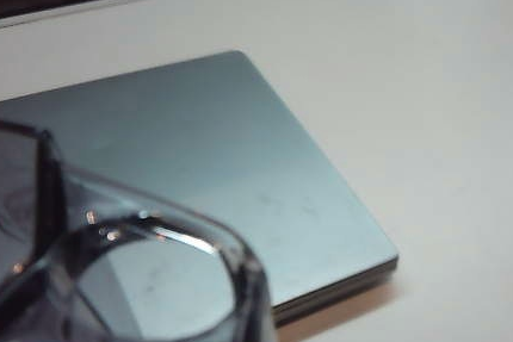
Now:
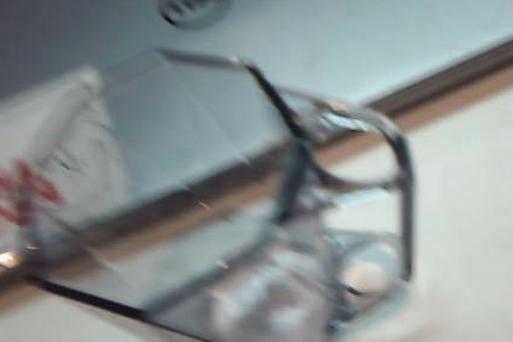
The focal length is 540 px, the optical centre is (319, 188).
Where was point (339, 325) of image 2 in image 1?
out of view
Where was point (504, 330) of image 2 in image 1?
out of view
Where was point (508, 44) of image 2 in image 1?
[340, 285]
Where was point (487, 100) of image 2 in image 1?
[319, 336]
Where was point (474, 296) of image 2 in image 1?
out of view
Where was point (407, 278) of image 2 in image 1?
out of view
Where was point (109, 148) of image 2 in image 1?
out of view
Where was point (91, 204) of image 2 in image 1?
out of view
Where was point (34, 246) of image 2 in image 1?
out of view
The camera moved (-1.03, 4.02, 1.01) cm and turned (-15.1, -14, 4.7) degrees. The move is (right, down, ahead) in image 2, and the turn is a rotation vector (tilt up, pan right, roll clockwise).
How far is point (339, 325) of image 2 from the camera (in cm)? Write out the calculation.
In image 1: out of view, so can't triangulate
Depth ~ 21.5 cm
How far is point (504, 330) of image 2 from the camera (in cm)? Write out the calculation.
In image 1: out of view, so can't triangulate
Depth ~ 20.2 cm
